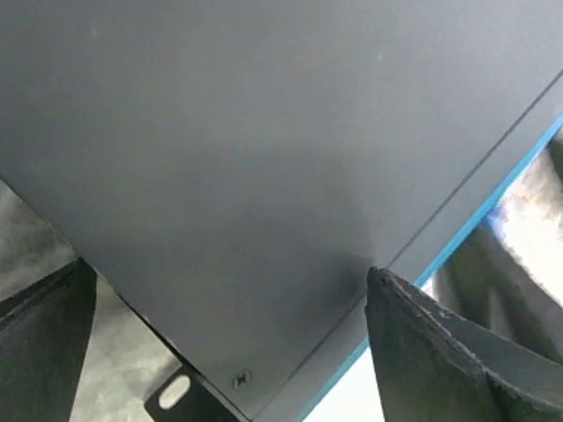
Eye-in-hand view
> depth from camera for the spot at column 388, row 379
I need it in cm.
About 12.8cm
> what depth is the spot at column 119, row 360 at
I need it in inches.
About 6.7in
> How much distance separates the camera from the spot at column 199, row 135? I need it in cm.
About 10.6cm
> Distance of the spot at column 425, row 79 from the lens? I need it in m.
About 0.142m
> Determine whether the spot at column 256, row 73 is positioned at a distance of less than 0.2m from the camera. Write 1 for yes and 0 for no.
1
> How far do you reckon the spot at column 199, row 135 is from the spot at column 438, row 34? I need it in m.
About 0.068m
